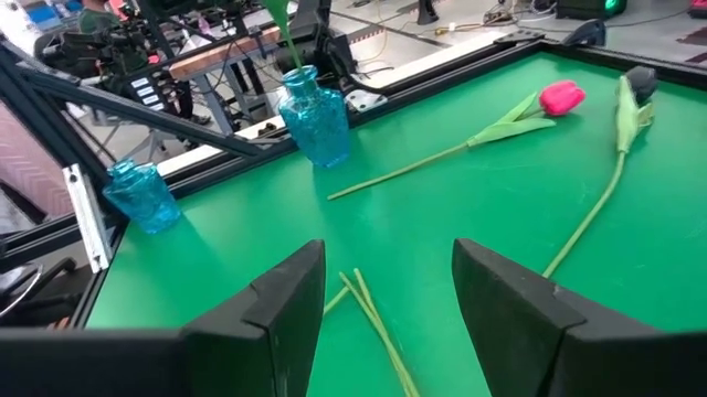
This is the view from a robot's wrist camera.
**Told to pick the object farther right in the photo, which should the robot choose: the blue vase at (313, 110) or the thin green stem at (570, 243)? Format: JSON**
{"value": "the thin green stem"}

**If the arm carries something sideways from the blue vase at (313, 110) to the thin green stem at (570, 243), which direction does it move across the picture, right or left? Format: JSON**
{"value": "right"}

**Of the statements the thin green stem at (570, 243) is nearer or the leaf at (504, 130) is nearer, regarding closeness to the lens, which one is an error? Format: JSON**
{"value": "the leaf is nearer"}

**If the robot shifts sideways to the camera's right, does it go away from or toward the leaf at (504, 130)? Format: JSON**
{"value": "toward"}

